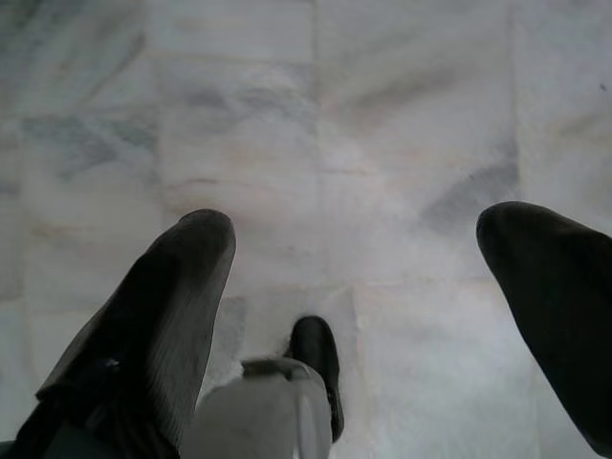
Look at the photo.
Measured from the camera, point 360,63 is 0.66 m away.
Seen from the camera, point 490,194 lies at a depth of 0.62 m.
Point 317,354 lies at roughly 0.58 m from the camera.
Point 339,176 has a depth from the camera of 0.65 m.
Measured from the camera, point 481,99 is 0.64 m away.
